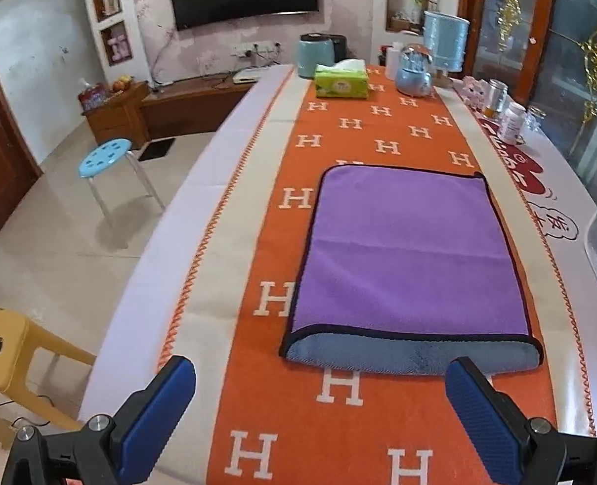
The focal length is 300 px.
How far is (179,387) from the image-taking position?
92 mm

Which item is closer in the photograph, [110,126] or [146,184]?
[146,184]

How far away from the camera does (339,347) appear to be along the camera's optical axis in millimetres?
280

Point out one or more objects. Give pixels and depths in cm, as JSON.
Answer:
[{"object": "snow globe", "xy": [412, 70], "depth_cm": 68.5}, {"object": "purple towel", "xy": [405, 255], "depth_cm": 36.6}, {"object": "blue canister", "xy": [446, 39], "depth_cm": 67.4}, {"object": "green tissue box", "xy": [342, 81], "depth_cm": 67.6}, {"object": "orange runner", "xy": [344, 433], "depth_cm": 23.8}]

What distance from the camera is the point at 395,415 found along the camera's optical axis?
244 millimetres

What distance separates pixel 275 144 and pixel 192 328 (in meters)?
0.386

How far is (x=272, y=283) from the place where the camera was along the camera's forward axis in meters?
0.356

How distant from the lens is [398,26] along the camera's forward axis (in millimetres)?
1661

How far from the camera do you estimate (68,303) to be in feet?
4.179

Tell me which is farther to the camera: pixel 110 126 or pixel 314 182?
pixel 110 126

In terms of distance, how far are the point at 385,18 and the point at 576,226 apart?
1.957m

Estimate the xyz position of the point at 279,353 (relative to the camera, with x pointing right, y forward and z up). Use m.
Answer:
(-0.019, 0.282, -0.108)

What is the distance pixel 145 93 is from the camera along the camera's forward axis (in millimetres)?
2080

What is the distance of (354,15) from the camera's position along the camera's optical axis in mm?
1706

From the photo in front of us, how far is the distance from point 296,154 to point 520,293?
0.429 m

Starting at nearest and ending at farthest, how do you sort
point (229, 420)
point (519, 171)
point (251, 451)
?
point (251, 451) < point (229, 420) < point (519, 171)

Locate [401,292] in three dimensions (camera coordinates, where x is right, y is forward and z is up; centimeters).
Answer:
(11.8, 33.1, -5.6)

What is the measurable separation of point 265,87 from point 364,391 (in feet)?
2.696
